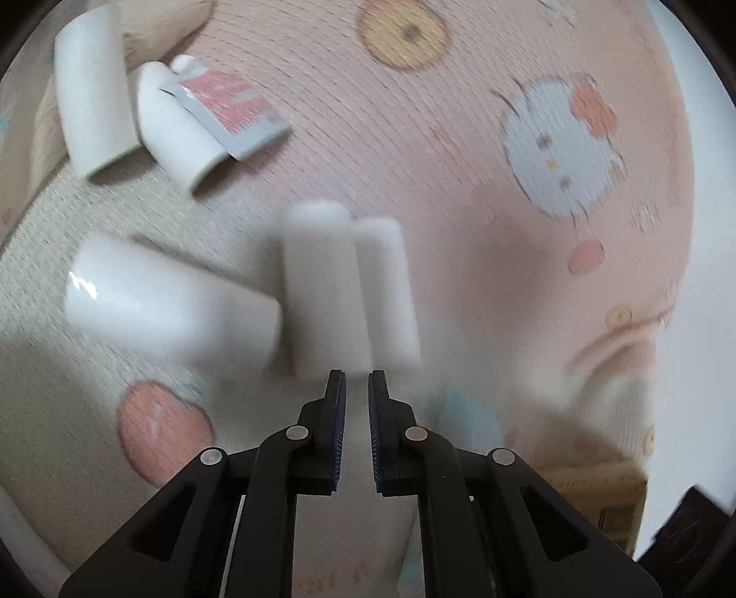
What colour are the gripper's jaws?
Black
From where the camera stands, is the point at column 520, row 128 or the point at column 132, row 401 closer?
The point at column 132, row 401 is closest.
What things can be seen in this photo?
Several white cylinders, a small silver and pink packet, a brown box and a cloth printed with a cartoon cat are in view, along with the black gripper.
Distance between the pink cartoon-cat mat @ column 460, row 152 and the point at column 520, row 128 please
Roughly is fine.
About 65 millimetres.
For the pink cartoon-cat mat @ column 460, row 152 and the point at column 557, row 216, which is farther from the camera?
That would be the point at column 557, row 216.
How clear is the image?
It is rather soft and hazy, with the cylinders and cloth a little blurry.
